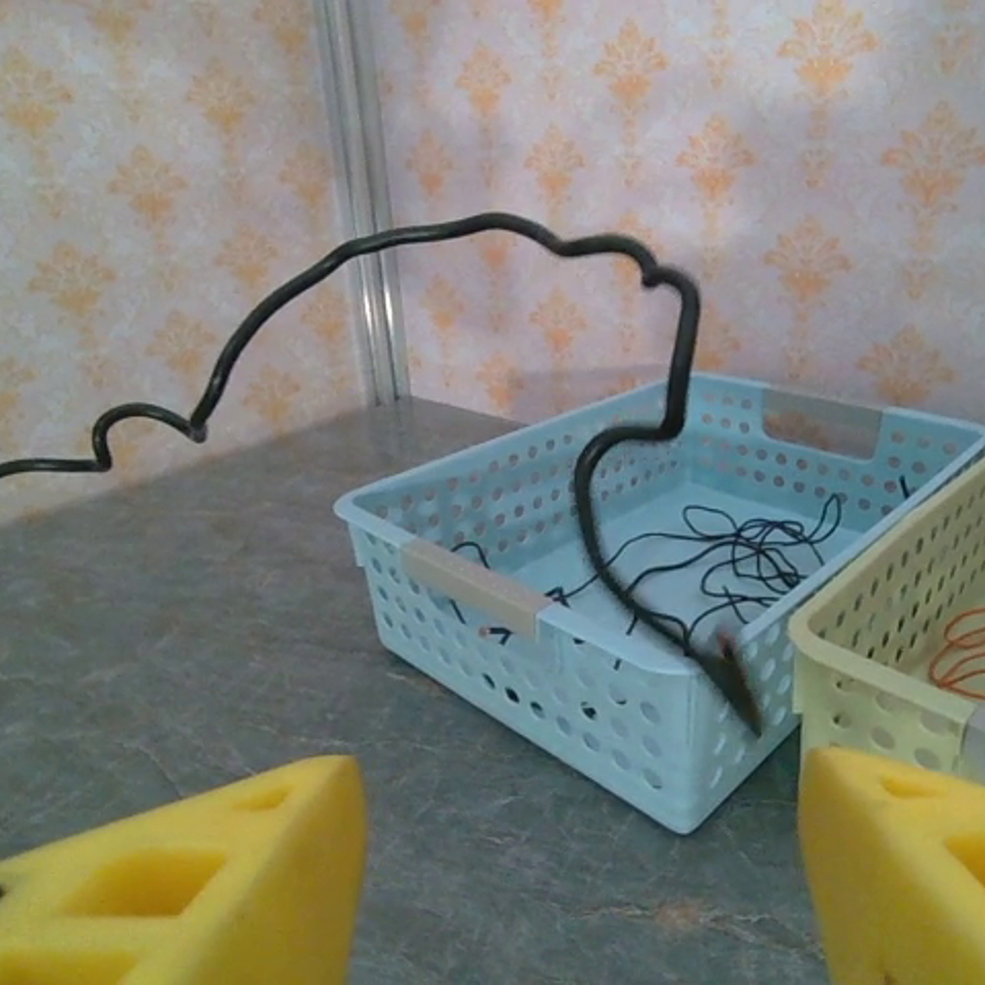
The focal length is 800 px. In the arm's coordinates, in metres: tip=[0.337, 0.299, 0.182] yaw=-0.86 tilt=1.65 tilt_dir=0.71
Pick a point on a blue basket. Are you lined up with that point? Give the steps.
Blue basket: at (528, 616)
Going straight down, the gripper lands: below the image
Gap right in the image ~ -0.020 m
Gap up in the image ~ 0.173 m
Image right, in the arm's axes = (cos(yaw), sin(yaw)) = (cos(-0.86), sin(-0.86)) = (0.652, -0.758)
Image up, in the arm's axes = (-sin(yaw), cos(yaw)) = (0.758, 0.652)
Move = gap right * image right + gap up * image up = -0.020 * (0.652, -0.758) + 0.173 * (0.758, 0.652) = (0.118, 0.128) m
Target = tip + move = (0.337, 0.299) + (0.118, 0.128) = (0.455, 0.427) m
Length of the move = sqrt(0.118**2 + 0.128**2) = 0.174 m
Lined up (within 0.02 m)? 0.174 >= 0.02, so no
